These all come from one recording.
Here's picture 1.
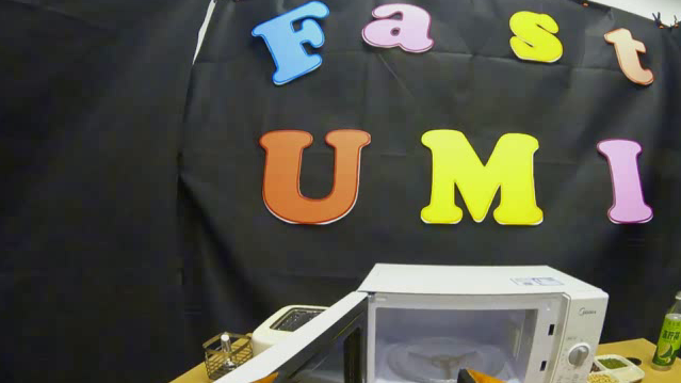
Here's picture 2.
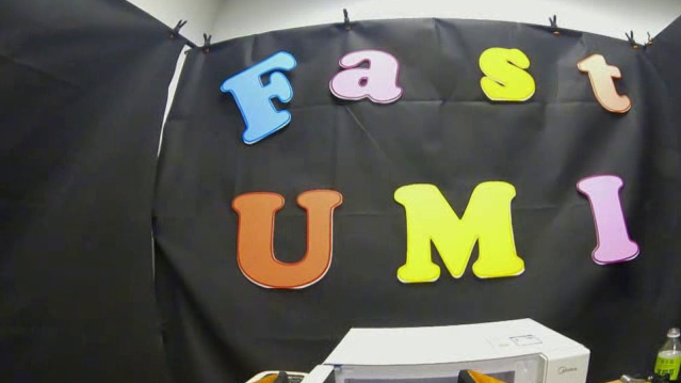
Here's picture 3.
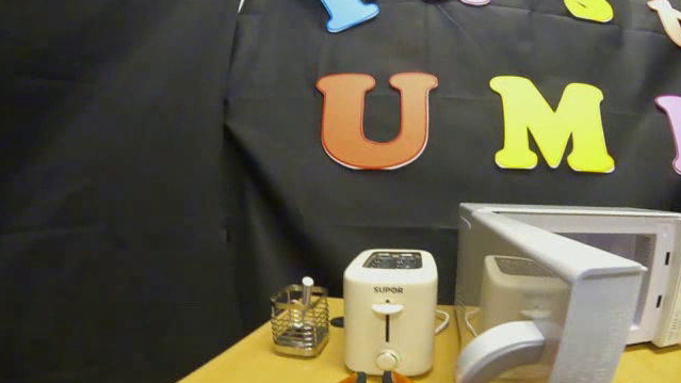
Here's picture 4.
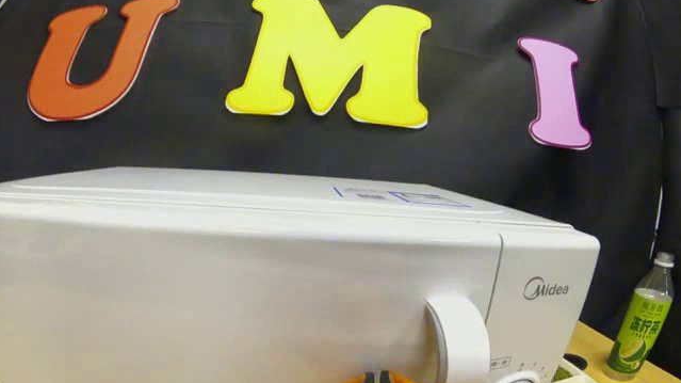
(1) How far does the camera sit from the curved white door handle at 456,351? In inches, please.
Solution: 4 inches.
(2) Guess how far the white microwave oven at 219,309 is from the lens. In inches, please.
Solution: 5 inches.
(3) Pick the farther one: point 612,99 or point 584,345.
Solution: Point 612,99.
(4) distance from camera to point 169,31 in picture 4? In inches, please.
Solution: 19 inches.
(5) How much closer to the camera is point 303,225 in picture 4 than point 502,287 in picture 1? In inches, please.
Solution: 13 inches.
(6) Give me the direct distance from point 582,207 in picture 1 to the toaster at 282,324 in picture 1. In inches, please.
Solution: 32 inches.
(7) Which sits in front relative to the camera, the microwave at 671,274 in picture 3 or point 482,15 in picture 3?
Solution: The microwave at 671,274 in picture 3.
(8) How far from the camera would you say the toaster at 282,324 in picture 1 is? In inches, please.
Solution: 20 inches.
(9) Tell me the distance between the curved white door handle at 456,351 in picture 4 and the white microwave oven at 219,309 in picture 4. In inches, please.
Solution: 4 inches.
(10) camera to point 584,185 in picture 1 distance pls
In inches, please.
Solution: 30 inches.
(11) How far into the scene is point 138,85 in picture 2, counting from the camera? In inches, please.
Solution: 34 inches.
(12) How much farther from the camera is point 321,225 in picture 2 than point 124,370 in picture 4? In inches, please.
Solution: 30 inches.
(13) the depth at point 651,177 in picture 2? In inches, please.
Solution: 28 inches.
